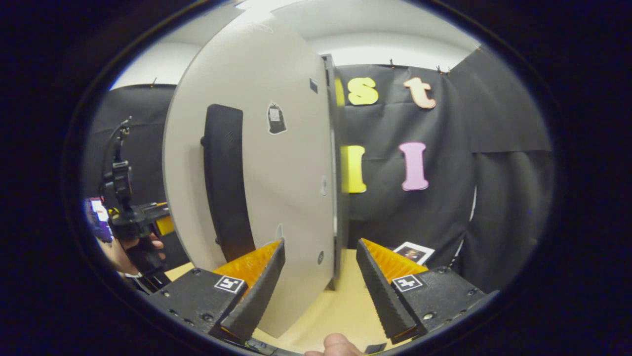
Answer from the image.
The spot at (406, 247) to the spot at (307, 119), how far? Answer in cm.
Around 61.7cm

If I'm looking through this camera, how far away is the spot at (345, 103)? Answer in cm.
Around 83.4cm

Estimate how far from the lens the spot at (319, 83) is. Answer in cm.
Around 31.0cm

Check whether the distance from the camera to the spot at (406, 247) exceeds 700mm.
No

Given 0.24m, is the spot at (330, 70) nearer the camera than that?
No

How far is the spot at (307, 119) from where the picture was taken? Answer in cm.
Around 26.4cm

